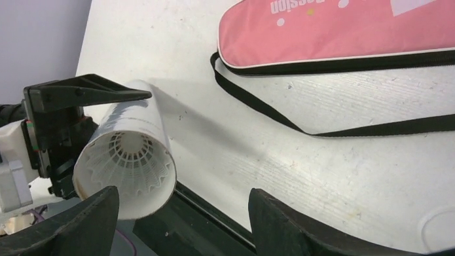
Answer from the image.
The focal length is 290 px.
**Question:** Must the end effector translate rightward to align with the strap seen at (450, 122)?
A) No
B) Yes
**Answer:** B) Yes

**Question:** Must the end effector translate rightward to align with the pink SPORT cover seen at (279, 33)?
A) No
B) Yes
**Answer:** B) Yes

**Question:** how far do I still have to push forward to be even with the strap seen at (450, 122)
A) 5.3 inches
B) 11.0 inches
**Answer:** A) 5.3 inches

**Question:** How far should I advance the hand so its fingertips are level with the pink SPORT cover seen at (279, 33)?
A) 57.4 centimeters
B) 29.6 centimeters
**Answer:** B) 29.6 centimeters

